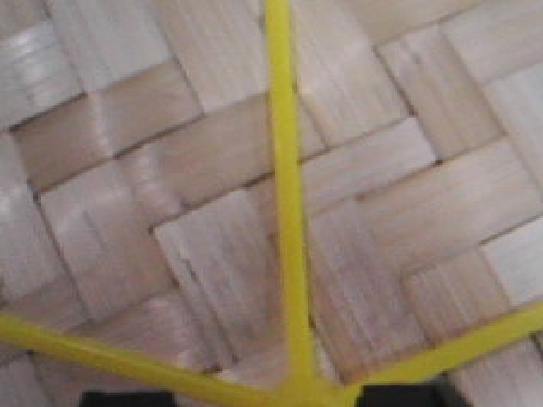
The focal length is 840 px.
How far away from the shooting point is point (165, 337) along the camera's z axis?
142 mm

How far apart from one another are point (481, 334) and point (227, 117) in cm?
5.7

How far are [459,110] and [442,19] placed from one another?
17mm

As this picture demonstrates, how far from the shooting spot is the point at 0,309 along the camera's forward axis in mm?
147

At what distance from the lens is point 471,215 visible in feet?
0.483

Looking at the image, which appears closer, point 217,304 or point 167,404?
point 167,404

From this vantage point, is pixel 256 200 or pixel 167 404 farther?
pixel 256 200

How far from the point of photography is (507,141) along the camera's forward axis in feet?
0.495

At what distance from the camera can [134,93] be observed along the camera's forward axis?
0.150 metres

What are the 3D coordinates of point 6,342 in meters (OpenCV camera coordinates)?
(-0.046, 0.024, 0.146)

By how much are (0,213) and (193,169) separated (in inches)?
1.39

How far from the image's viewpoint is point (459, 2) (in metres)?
0.156

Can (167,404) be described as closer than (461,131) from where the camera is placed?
Yes

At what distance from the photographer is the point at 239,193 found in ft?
0.475

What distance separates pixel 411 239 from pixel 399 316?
0.013m

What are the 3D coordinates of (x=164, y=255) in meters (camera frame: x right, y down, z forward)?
(-0.018, 0.009, 0.144)

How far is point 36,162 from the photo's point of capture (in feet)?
0.491

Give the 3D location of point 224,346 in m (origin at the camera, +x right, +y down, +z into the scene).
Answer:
(-0.008, 0.024, 0.141)

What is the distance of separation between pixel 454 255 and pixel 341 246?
0.020 metres

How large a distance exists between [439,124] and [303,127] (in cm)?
2.4

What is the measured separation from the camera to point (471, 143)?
0.493ft
